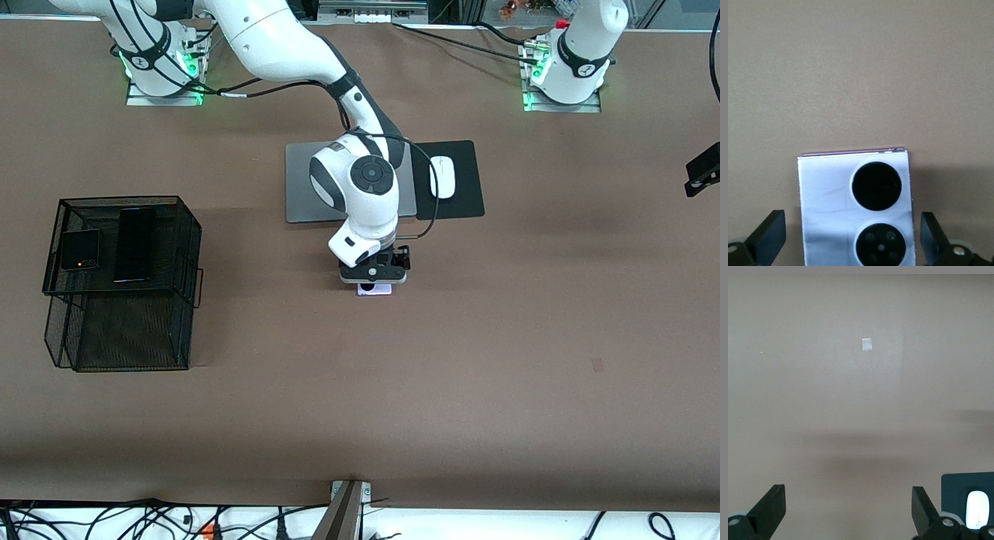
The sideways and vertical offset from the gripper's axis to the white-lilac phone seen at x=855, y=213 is 0.001 meters right and 0.013 meters up.
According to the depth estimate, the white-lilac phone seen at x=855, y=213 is 0.143 meters from the camera.
